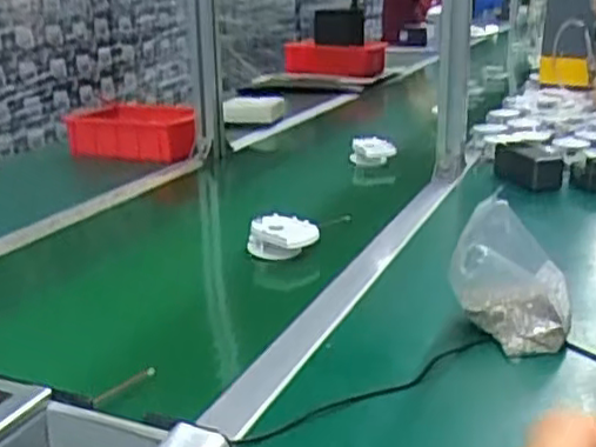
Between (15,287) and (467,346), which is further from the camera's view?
(15,287)

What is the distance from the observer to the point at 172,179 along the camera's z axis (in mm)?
1423

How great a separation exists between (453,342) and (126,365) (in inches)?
30.46

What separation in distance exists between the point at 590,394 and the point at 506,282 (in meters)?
0.13

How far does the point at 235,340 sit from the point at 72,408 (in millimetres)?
1095

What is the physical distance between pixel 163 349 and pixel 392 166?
0.55m

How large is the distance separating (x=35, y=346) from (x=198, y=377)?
0.32 m

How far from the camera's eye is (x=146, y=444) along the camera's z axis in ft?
1.03

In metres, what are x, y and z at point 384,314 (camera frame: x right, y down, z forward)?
(0.088, 0.092, 0.780)

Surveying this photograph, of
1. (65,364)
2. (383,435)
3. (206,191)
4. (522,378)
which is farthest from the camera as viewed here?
(206,191)

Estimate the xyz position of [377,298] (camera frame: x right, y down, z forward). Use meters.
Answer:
(0.085, 0.079, 0.817)

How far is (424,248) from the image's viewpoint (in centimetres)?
87.7

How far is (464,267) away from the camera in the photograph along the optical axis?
64.3 cm

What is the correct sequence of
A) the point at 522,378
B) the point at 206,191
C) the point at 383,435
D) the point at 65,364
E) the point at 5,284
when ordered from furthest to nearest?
the point at 206,191 → the point at 65,364 → the point at 5,284 → the point at 522,378 → the point at 383,435

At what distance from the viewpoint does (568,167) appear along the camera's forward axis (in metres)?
1.29

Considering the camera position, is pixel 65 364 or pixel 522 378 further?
pixel 65 364

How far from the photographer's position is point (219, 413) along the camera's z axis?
73.4 cm

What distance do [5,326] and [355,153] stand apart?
75.5cm

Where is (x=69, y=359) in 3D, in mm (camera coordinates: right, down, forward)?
(-371, 221, 1273)

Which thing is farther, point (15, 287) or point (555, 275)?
point (15, 287)

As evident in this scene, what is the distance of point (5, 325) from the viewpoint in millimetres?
1159

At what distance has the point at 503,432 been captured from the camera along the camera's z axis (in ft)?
1.85

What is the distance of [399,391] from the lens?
630 mm
